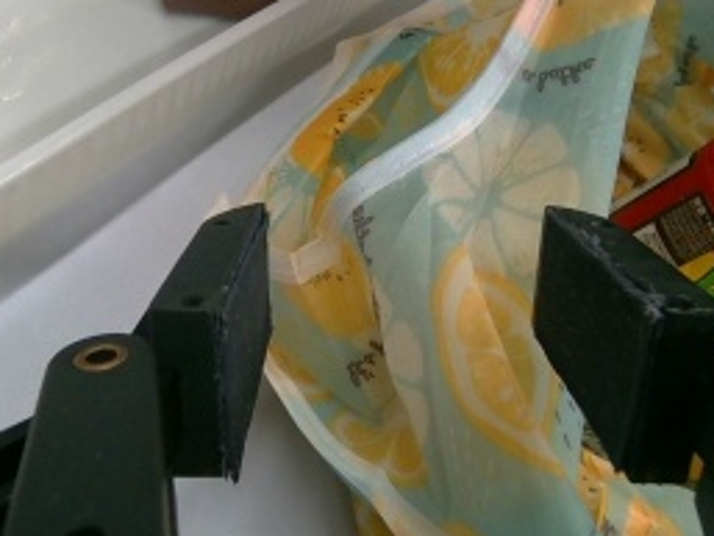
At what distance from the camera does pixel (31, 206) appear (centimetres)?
Estimated at 14.7 centimetres.

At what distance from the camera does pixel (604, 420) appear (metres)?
Somewhere near 0.082 metres.

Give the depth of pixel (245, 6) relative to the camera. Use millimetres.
221 millimetres.

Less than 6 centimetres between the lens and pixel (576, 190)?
No

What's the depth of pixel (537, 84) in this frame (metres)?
Roughly 0.136 metres from the viewpoint.

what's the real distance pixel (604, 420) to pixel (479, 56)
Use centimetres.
Around 9.9 centimetres.

